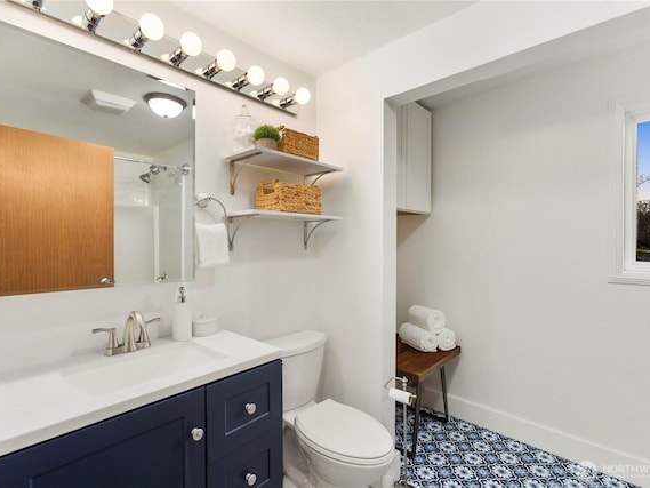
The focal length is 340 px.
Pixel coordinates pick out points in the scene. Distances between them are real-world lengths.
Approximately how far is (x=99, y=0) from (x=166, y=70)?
339 mm

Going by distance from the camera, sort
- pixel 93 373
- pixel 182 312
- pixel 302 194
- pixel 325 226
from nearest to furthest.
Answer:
pixel 93 373
pixel 182 312
pixel 302 194
pixel 325 226

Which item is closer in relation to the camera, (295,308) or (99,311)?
(99,311)

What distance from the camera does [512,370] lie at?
2.21m

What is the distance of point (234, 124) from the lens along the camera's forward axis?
1.65m

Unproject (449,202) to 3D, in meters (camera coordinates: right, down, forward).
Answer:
(0.88, -0.29, 2.46)

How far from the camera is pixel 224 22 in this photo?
62.8 inches

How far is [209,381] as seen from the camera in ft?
3.50

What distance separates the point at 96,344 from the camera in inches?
49.5

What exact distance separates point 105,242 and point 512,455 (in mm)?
2400

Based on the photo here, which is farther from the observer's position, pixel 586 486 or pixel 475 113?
pixel 475 113

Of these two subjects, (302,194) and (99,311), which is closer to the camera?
(99,311)

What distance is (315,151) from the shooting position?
1807 mm

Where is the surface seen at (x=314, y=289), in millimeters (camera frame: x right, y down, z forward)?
(-66, 283, 2128)

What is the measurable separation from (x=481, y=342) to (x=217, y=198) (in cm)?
193

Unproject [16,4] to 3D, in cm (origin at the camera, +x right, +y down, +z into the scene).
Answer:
(-101, -79, 110)

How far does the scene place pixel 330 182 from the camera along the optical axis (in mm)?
2055

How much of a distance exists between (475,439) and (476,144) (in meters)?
1.90

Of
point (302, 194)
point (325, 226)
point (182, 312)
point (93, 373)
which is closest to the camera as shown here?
point (93, 373)

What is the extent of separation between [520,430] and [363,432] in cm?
125

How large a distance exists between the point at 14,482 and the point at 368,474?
114 cm

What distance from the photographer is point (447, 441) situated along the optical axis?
215 cm

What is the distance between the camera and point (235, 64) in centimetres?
169
